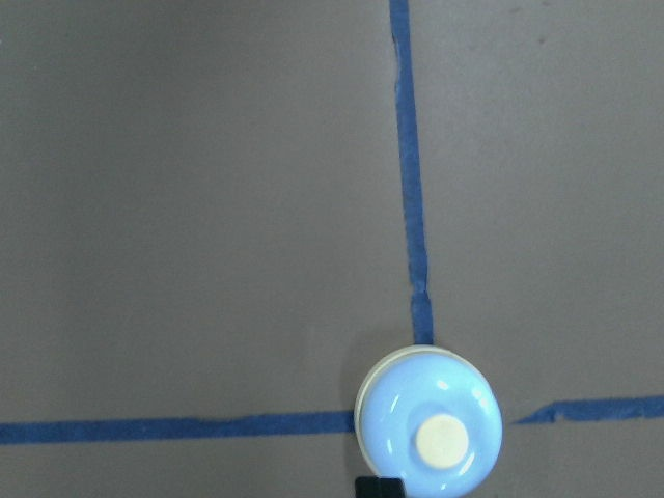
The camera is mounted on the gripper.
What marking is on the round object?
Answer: It has a pale white circle on its domed top.
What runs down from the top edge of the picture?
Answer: It is a strip of blue tape.
the depth at the button located at [440, 439]? No need to be exact.
Answer: 18 centimetres.
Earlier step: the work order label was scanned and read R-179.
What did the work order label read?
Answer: R-179
Report the depth value at the tape located at [410, 206]. No need to be exact.
Answer: 24 centimetres.
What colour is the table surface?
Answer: Grey
